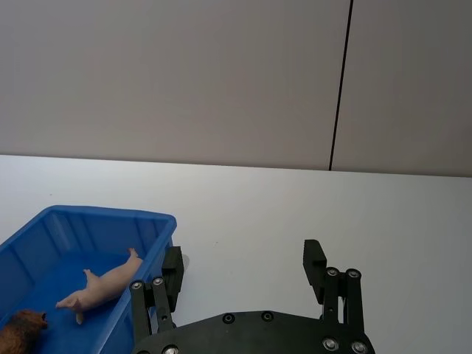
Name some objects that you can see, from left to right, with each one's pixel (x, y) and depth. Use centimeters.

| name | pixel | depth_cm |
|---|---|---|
| brown toy animal | [20, 335] | 26.1 |
| blue plastic bin | [43, 262] | 35.6 |
| pink toy pig | [98, 290] | 30.6 |

